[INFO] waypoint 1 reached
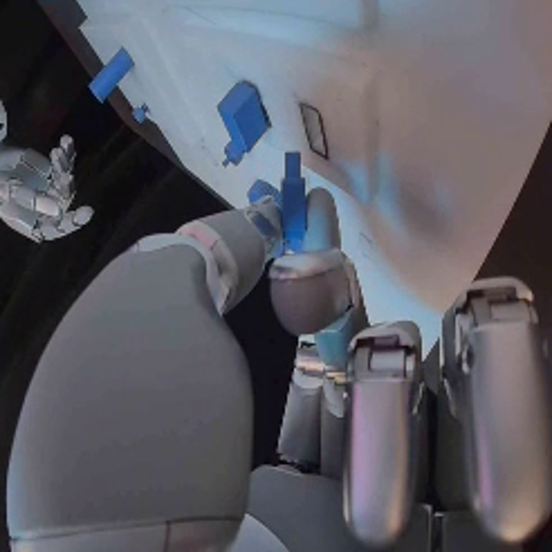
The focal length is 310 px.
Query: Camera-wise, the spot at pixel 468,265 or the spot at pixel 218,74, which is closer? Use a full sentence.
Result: Of the spot at pixel 468,265 and the spot at pixel 218,74, the camera is closer to the spot at pixel 468,265.
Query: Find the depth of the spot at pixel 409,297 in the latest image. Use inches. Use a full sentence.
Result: The camera is separated from the spot at pixel 409,297 in the latest image by 6.7 in.
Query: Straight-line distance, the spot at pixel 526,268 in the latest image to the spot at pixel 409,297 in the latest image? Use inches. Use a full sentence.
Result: The distance separating the spot at pixel 526,268 in the latest image and the spot at pixel 409,297 in the latest image is roughly 3.4 in.
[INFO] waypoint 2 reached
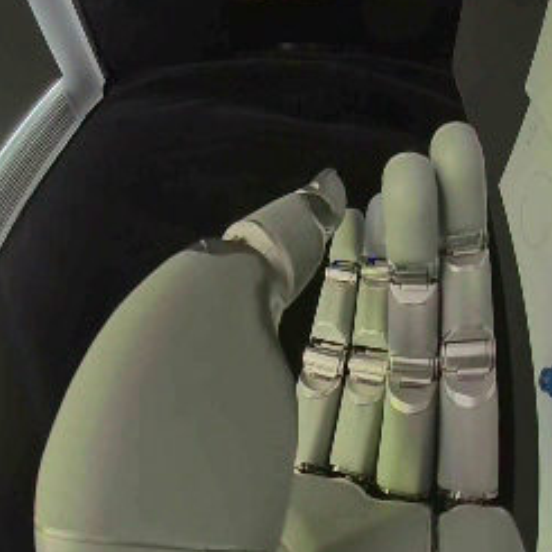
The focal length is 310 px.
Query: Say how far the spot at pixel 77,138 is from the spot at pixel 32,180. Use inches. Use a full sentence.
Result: distance from the spot at pixel 77,138 to the spot at pixel 32,180 is roughly 9.7 in
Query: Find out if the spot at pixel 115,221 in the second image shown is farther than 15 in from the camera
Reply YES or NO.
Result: YES.
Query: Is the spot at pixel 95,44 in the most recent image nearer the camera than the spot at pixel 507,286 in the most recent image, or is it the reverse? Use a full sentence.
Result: Between the spot at pixel 95,44 in the most recent image and the spot at pixel 507,286 in the most recent image, the one that comes first in depth is the spot at pixel 507,286 in the most recent image.
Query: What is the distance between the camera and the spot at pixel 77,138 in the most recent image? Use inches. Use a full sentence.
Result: The z-distance from the camera to the spot at pixel 77,138 in the most recent image is 43.4 in.
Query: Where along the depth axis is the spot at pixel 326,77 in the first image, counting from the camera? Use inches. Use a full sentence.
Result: The photo places the spot at pixel 326,77 in the first image at a depth of 3.6 in.
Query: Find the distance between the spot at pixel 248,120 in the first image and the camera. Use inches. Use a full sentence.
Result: The spot at pixel 248,120 in the first image is at a depth of 5.1 in.
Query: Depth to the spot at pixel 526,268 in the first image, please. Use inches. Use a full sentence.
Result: The distance between the lens and the spot at pixel 526,268 in the first image is 3.3 in.
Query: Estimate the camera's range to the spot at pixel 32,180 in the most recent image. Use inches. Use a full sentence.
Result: The spot at pixel 32,180 in the most recent image is at a depth of 38.7 in.
